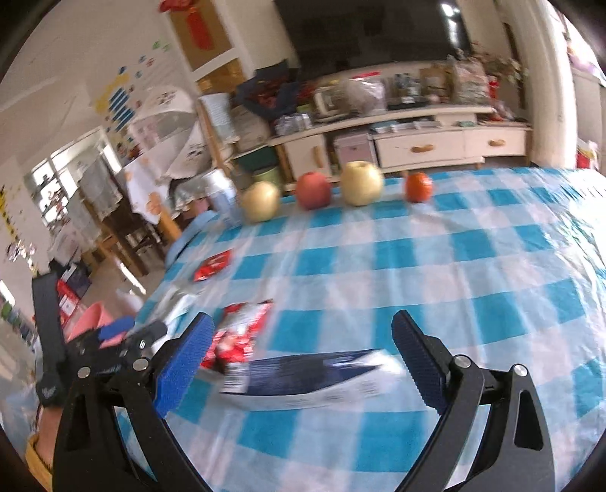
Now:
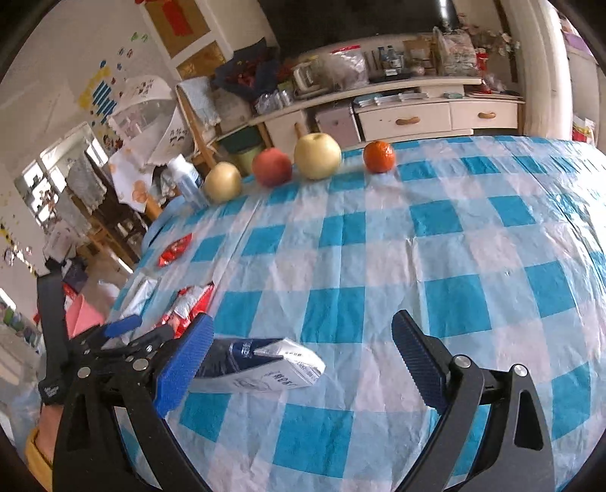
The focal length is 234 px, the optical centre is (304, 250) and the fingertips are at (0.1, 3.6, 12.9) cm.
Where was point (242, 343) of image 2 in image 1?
[337, 356]
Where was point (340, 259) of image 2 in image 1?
[398, 280]
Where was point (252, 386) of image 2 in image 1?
[335, 398]
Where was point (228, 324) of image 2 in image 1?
[290, 340]
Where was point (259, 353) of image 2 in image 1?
[356, 365]
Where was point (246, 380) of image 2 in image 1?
[333, 393]
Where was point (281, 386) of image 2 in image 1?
[359, 396]
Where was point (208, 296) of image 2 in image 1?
[266, 314]
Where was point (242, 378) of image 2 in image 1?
[332, 391]
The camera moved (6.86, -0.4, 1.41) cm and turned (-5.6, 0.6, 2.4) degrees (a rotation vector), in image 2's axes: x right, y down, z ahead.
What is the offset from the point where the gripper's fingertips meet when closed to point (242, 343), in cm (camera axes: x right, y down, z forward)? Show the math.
Match in image 1: (337, 356)
Lens distortion: too large to triangulate
Depth ≈ 15.1 cm
Right of the camera ≈ -4.4 cm
Down from the camera ≈ 6.6 cm
From the fingertips = (right, down, depth) - fingertips = (-4.4, 6.6, 15.1) - (0.1, 3.6, 12.9) = (-4.5, 3.0, 2.2) cm
Between the fingers? no
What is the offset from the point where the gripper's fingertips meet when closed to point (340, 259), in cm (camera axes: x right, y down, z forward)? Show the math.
Match in image 1: (398, 280)
Lens distortion: too large to triangulate
Depth ≈ 24.6 cm
Right of the camera = (x - centre x) × depth / focal length = (340 - 304) × 24.6 / 234 = 3.8 cm
Down from the camera = (y - centre y) × depth / focal length = (259 - 250) × 24.6 / 234 = 0.9 cm
From the fingertips = (right, down, depth) - fingertips = (3.8, 0.9, 24.6) - (0.1, 3.6, 12.9) = (3.7, -2.7, 11.7) cm
Between the fingers? no
